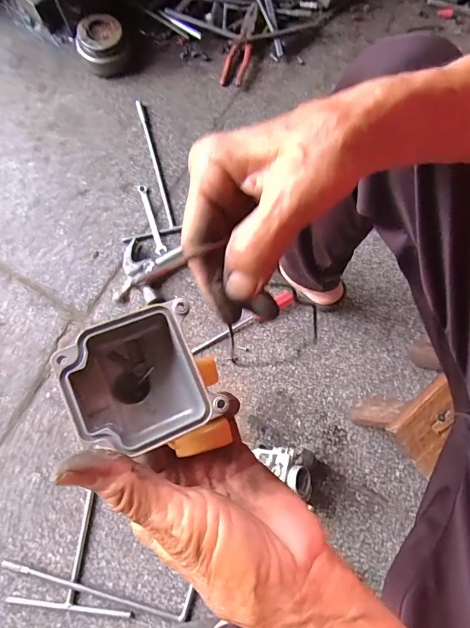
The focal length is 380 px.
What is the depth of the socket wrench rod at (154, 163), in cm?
76.5
